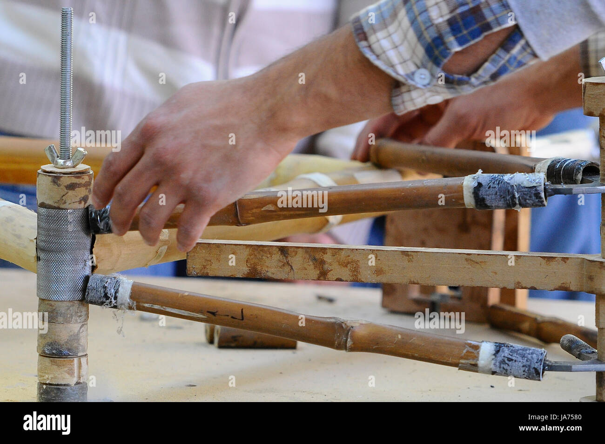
Measured from the camera, the knurled metal sleeve located at (63, 254) is 0.820 metres away.
The depth of pixel (61, 240) is 0.816 metres.
The range from the camera to pixel (509, 63) is 0.839 metres.
The range from the camera to pixel (484, 258) is 0.797 metres.
The estimated distance from pixel (61, 240) to the knurled metal sleeve located at (63, 254) is 0.012 metres.
Going straight from pixel (122, 205) to pixel (509, 63) covers 0.344 metres.
From where the picture was taken, pixel (122, 205) is about 0.782 metres away.
